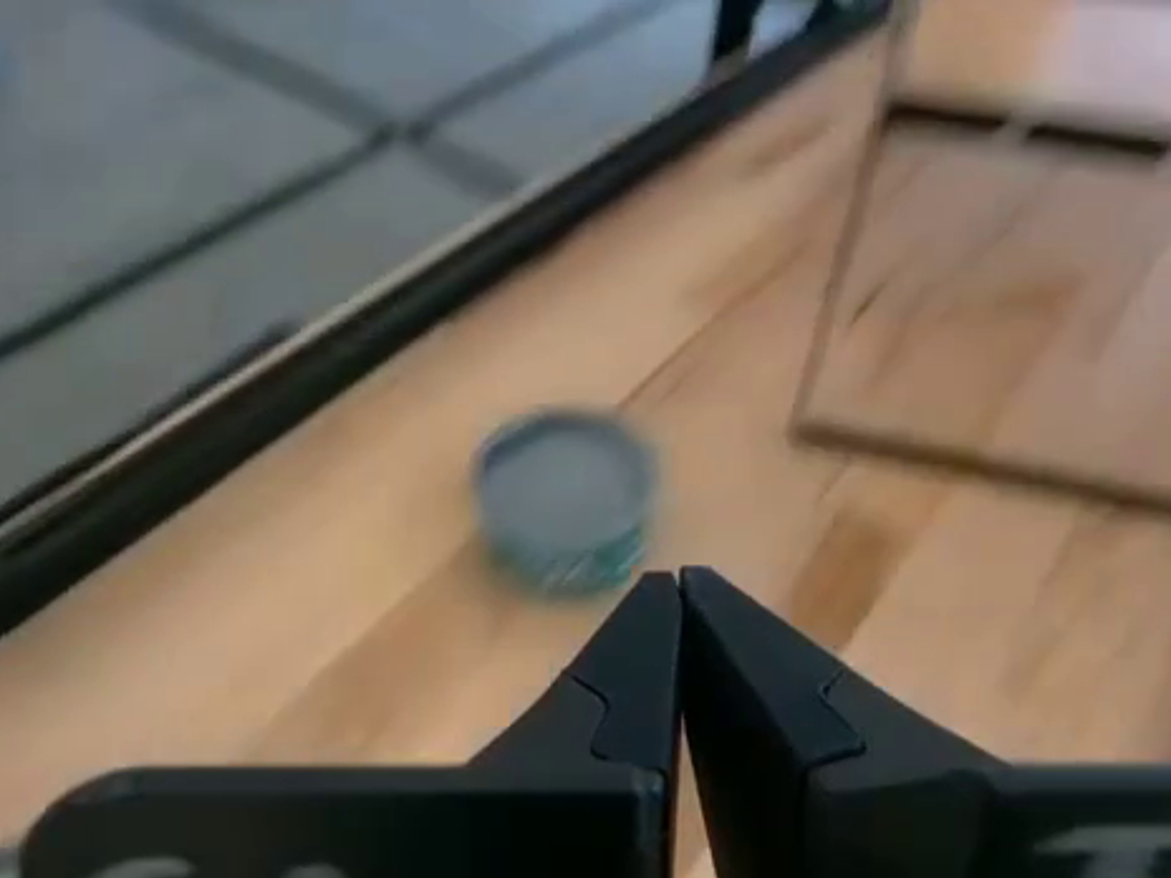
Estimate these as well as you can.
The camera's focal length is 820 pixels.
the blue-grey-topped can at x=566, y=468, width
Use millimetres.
Approximately 59mm.
